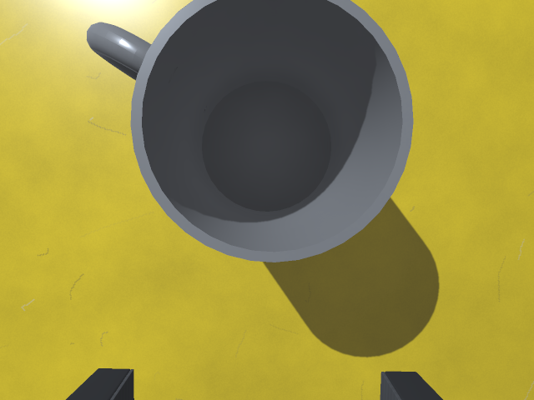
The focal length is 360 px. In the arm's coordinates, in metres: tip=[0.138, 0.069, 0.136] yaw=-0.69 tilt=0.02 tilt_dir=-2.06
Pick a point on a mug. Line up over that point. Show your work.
Mug: at (266, 122)
Going straight down, the gripper lands at: (259, 281)
Gap right in the image ≈ 0.003 m
Gap up in the image ≈ 0.091 m
Image right, in the arm's axes = (cos(yaw), sin(yaw)) = (cos(-0.69), sin(-0.69)) = (0.771, -0.637)
Image up, in the arm's axes = (-sin(yaw), cos(yaw)) = (0.637, 0.771)
Move = gap right × image right + gap up × image up = 0.003 × (0.771, -0.637) + 0.091 × (0.637, 0.771) = (0.060, 0.068) m
New position = tip + move = (0.138, 0.069) + (0.060, 0.068) = (0.198, 0.137) m
Distance to move = √(0.060² + 0.068²) = 0.091 m
Lined up already (within 0.02 m)? 0.091 ≥ 0.02, so no
